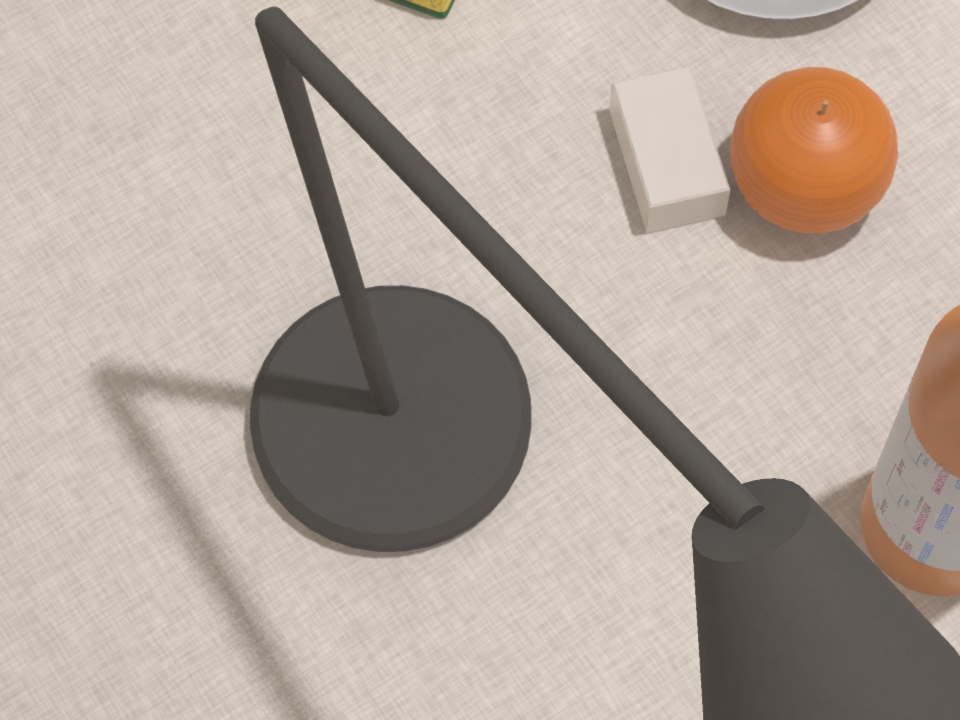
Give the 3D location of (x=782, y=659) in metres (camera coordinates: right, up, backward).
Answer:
(0.096, -0.095, -0.752)

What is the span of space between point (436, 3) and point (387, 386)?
0.235 m

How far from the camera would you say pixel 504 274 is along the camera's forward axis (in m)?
0.826

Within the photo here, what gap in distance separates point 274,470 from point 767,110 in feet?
0.988

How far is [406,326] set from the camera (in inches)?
46.56

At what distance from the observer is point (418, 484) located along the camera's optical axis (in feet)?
3.771

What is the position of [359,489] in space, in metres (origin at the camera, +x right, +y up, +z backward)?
(-0.059, -0.063, -1.149)

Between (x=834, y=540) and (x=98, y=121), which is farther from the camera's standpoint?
(x=98, y=121)

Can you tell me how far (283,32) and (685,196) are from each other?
341 millimetres

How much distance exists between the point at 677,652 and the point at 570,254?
218 mm

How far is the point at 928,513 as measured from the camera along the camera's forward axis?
41.58 inches

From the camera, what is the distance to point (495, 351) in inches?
46.33

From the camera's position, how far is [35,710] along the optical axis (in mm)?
1125

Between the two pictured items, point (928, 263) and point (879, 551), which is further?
point (928, 263)

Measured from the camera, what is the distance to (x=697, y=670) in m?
1.130

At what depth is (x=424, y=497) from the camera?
1.147 m

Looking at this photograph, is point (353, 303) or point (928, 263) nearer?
point (353, 303)

